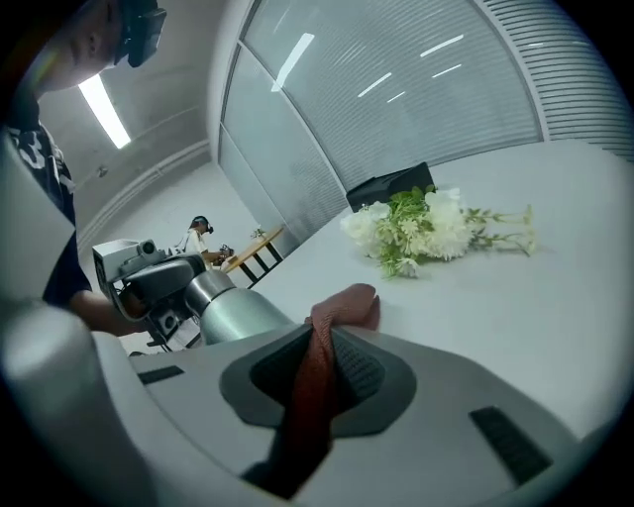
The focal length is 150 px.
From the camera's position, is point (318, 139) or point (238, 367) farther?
point (318, 139)

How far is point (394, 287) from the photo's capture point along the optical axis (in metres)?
0.168

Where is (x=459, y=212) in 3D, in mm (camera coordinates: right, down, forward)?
(154, -44, 130)

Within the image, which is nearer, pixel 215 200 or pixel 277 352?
pixel 277 352

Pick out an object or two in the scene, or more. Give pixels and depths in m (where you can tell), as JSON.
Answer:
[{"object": "black box", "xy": [390, 186], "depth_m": 0.287}, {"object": "container", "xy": [232, 311]}, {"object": "cloth", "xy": [342, 311], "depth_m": 0.111}]

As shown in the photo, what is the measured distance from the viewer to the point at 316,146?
2.914ft

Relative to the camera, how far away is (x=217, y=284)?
12.4 centimetres

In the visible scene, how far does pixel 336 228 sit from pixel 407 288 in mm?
378

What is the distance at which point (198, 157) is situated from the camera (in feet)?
7.078

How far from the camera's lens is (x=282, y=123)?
926mm

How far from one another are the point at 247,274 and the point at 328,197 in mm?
1281

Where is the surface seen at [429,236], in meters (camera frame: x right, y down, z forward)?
(0.122, -0.018, 0.148)

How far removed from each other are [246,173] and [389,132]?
191.6 centimetres

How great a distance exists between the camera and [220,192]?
2.400 metres

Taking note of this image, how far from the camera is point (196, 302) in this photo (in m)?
0.113

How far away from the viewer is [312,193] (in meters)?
1.253

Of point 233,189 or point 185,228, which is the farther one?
point 233,189

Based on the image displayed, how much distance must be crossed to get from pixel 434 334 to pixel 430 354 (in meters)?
0.068
